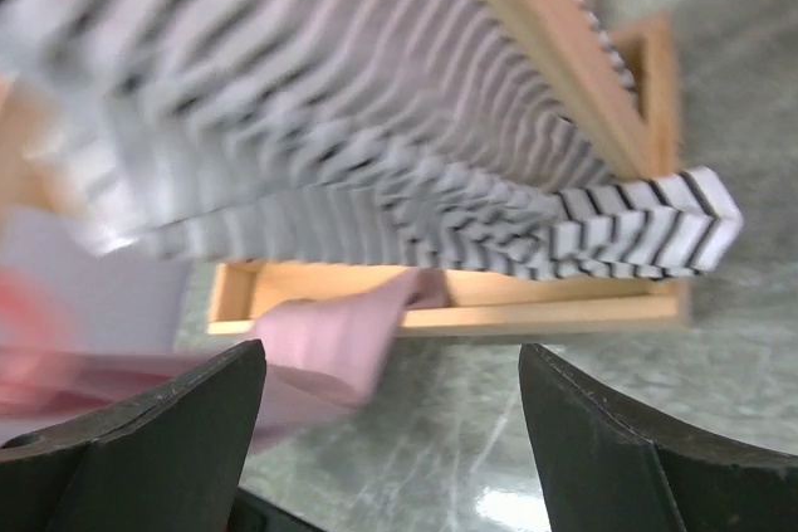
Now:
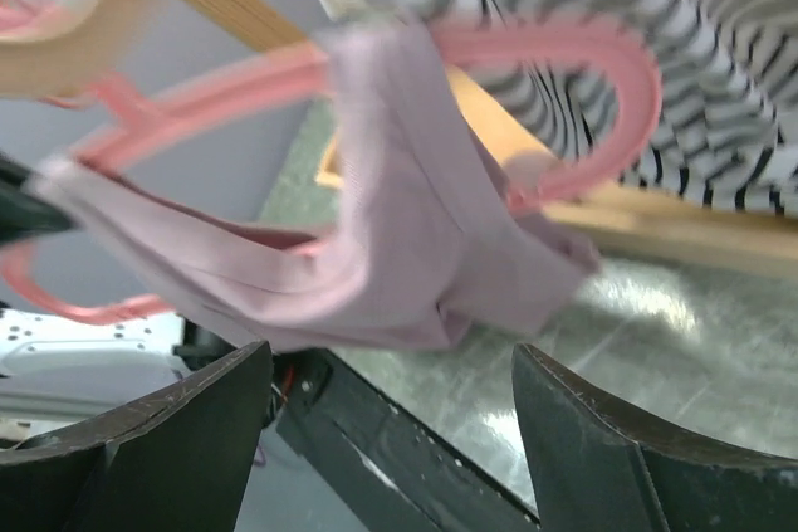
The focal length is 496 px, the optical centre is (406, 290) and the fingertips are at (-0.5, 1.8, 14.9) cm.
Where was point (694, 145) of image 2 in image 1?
[503, 236]
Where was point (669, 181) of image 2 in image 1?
[497, 267]
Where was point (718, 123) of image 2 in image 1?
[516, 218]
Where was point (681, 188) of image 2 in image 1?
[509, 270]
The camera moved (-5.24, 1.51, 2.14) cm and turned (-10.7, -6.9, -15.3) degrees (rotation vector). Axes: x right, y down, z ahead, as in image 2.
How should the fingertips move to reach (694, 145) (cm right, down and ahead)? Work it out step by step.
Same point in image 1: (503, 236)
Lens distortion: small
With the camera's turn undone = (503, 236) rotated by (10.7, 6.9, 15.3) degrees = (595, 175)
Disparity in x = 595 - 694 = -99 px
Pixels from centre = 595 - 406 = 189 px
Depth = (focal length × move right - pixels from centre × move ahead) / disparity = (496 × (-5.24) - 189 × 2.14) / (-99) = (-2599.04 - 404.46) / (-99) = -3003.5 / (-99) = 30.3 cm
Right of the camera ≈ 17.8 cm
Down from the camera ≈ -9.0 cm
Offset = (right, down, depth) - fingertips = (17.8, -9.0, 30.3) - (-0.5, 1.8, 14.9) = (18.3, -10.8, 15.4) cm
Between the fingers? no
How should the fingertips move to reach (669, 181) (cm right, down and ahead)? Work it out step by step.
Same point in image 1: (497, 267)
Lens distortion: small
With the camera's turn undone = (497, 267) rotated by (10.7, 6.9, 15.3) degrees = (578, 206)
Disparity in x = 578 - 669 = -91 px
Pixels from centre = 578 - 406 = 172 px
Depth = (focal length × move right - pixels from centre × move ahead) / disparity = (496 × (-5.24) - 172 × 2.14) / (-91) = (-2599.04 - 368.08) / (-91) = -2967.12 / (-91) = 32.6 cm
Right of the camera = (x - centre x) × depth / focal length = (669 - 406) × 32.6 / 496 = 17.3 cm
Down from the camera = (y - centre y) × depth / focal length = (181 - 290) × 32.6 / 496 = -7.2 cm
Offset = (right, down, depth) - fingertips = (17.3, -7.2, 32.6) - (-0.5, 1.8, 14.9) = (17.8, -9.0, 17.7) cm
Between the fingers? no
